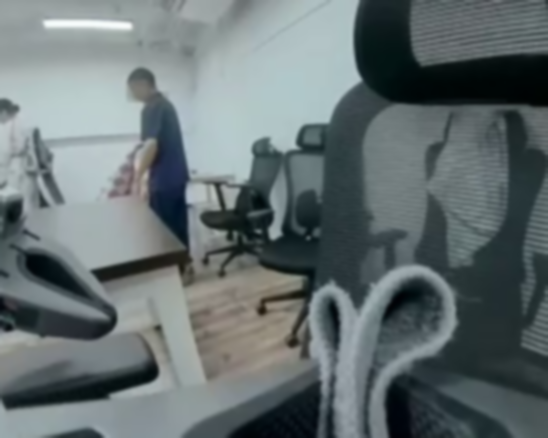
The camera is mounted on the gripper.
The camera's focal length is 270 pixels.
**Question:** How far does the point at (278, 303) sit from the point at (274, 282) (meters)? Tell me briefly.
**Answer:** Approximately 0.34 m.

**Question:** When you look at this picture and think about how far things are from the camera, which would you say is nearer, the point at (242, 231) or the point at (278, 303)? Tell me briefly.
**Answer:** Should be the point at (278, 303).

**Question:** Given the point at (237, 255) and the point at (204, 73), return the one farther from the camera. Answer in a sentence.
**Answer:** My answer is the point at (204, 73).

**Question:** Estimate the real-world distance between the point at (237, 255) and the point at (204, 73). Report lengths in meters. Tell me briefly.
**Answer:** ~3.63 m

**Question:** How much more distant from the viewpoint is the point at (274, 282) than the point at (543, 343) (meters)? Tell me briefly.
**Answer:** 2.04 m.

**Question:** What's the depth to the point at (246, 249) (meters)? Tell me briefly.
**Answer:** Roughly 2.63 m.

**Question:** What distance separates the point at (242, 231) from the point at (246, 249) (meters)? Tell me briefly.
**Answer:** About 0.26 m apart.

